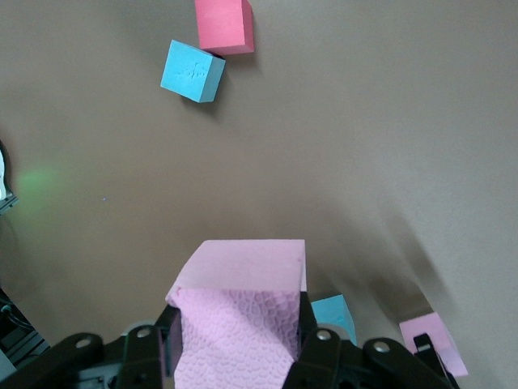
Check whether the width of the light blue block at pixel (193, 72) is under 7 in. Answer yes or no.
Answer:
Yes
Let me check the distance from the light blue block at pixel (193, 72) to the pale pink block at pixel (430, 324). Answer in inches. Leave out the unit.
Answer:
18.9
